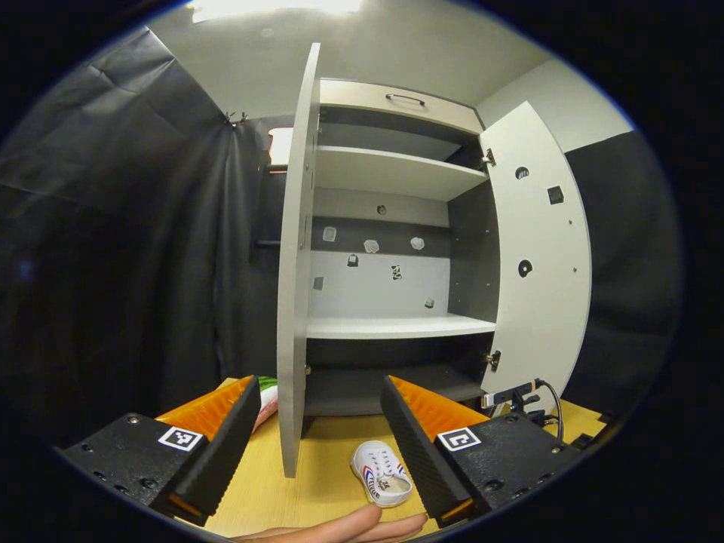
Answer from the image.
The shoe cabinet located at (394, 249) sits 74.3 centimetres from the camera.
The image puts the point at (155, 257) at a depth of 53.1 centimetres.
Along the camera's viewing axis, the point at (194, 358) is 68.3 centimetres out.
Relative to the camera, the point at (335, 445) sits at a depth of 40.4 centimetres.
